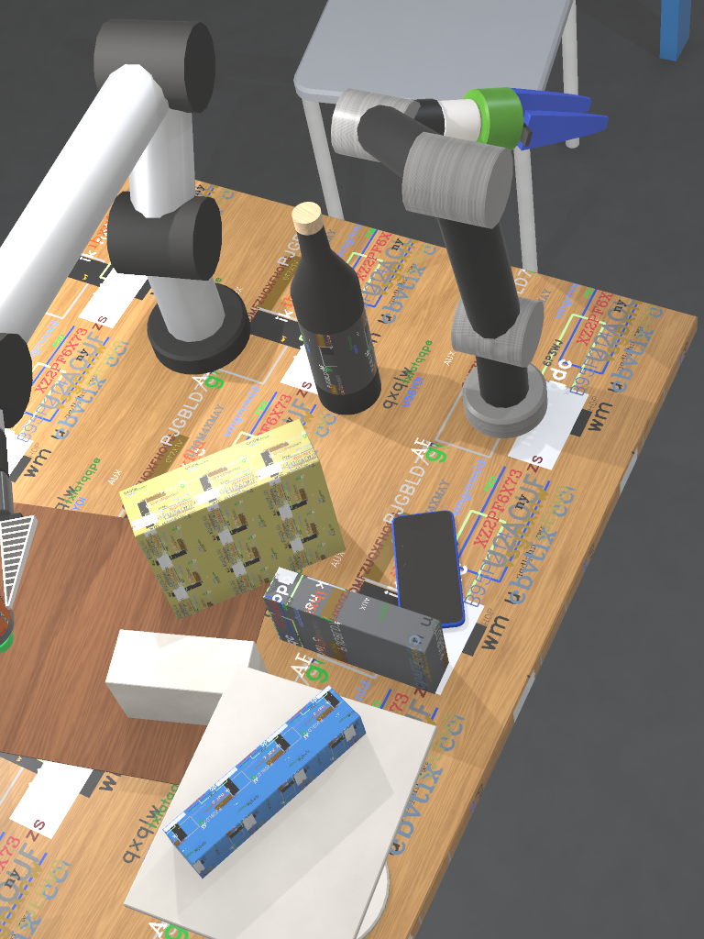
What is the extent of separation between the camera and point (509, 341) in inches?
60.80

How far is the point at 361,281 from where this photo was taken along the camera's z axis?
184.0cm

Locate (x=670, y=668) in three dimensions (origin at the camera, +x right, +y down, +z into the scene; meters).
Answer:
(0.512, 0.319, 2.371)

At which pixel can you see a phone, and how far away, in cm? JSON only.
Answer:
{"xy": [429, 566], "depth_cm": 159.0}

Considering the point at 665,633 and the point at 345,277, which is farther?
the point at 665,633

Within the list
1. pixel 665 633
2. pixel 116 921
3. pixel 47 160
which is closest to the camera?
pixel 116 921

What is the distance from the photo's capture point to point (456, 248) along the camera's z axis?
139.4cm

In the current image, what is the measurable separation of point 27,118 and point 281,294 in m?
1.72

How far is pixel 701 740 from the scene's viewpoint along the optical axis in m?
2.30

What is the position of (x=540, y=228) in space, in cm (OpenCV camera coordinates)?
(37.4, -47.8, 292.9)

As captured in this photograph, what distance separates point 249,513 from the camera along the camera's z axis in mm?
1502

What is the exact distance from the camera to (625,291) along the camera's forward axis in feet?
9.22

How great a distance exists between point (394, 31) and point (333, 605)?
1.47 meters

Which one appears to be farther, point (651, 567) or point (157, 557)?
point (651, 567)

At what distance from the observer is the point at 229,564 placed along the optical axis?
1560 mm

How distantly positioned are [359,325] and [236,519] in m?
0.27

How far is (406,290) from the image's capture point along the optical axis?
1821mm

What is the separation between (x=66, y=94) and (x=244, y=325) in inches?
70.60
